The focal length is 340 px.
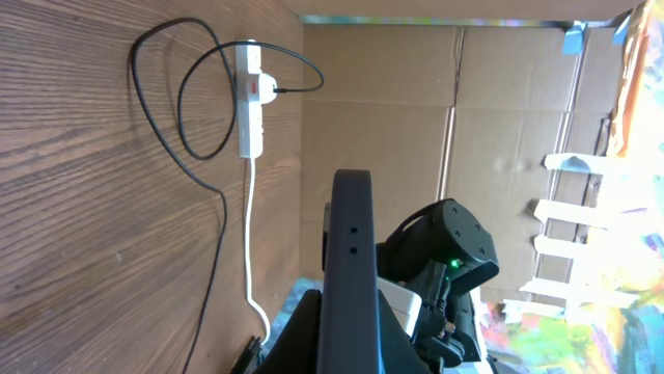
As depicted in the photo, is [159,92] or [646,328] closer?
[159,92]

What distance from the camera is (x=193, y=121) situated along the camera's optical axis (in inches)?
18.57

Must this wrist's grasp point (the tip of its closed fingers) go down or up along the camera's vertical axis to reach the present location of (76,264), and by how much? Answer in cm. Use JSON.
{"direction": "down", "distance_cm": 3.7}

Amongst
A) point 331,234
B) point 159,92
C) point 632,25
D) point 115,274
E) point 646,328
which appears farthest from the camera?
point 646,328

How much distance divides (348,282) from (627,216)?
46.78 inches

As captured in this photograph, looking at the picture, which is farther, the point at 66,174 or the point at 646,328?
the point at 646,328

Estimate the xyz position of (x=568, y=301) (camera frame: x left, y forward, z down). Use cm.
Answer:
(-72.0, 102.2, 34.9)

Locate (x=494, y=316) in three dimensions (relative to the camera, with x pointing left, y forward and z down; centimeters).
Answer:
(-51.8, 107.5, 41.2)

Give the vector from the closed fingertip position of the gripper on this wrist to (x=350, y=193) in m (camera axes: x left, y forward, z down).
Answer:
(-0.006, 0.003, -0.032)

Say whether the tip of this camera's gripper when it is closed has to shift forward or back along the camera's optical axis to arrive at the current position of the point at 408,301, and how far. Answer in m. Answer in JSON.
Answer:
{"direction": "forward", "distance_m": 0.096}

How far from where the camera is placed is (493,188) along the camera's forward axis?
3.198 ft

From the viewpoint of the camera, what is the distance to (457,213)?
0.921ft

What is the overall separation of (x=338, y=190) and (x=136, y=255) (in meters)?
0.370

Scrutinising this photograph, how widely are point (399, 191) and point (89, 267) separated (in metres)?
0.835

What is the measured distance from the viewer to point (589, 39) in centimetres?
85.2

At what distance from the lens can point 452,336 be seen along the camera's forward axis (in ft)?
0.972

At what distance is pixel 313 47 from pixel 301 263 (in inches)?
27.10

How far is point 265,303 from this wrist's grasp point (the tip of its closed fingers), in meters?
0.794

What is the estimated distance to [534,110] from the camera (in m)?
0.907

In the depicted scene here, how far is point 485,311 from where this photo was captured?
107.5 centimetres

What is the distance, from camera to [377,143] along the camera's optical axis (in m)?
1.007

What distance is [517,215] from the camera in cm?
98.1

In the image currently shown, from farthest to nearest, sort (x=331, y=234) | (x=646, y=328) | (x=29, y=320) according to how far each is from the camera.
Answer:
1. (x=646, y=328)
2. (x=29, y=320)
3. (x=331, y=234)

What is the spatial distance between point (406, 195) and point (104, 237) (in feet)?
2.714

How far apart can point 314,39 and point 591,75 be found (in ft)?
2.443

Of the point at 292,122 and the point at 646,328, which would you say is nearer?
the point at 292,122

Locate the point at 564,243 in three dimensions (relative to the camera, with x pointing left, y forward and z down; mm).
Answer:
(-679, 977, 163)
